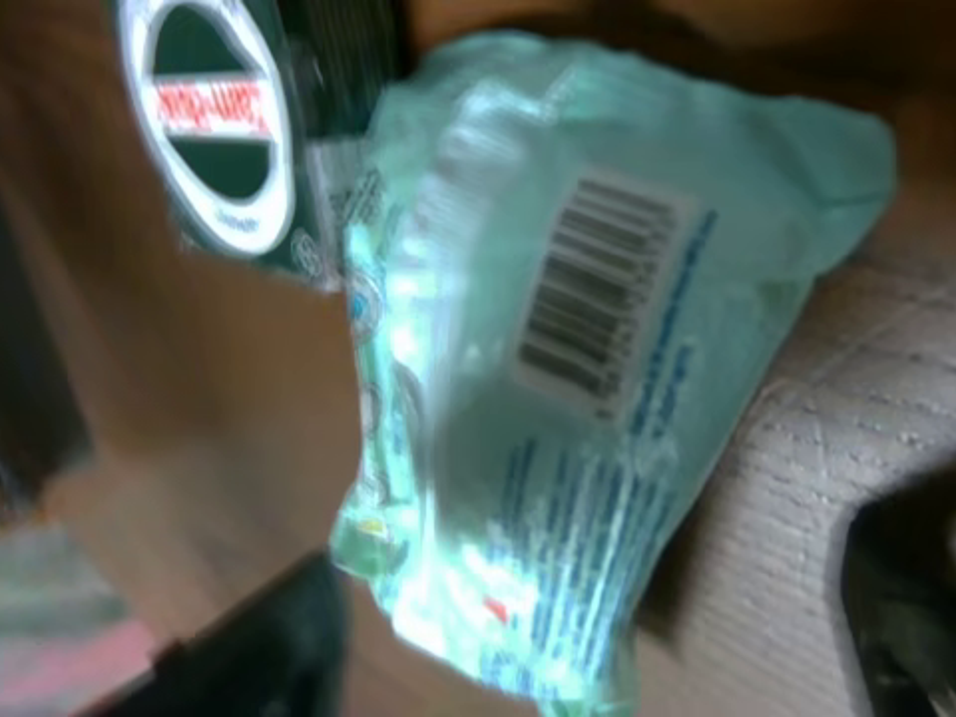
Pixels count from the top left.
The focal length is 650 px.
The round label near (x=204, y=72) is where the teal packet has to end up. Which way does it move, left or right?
Left.
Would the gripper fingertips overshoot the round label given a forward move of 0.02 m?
No.
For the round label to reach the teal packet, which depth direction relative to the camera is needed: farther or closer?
Closer.
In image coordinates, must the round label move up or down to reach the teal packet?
Down.
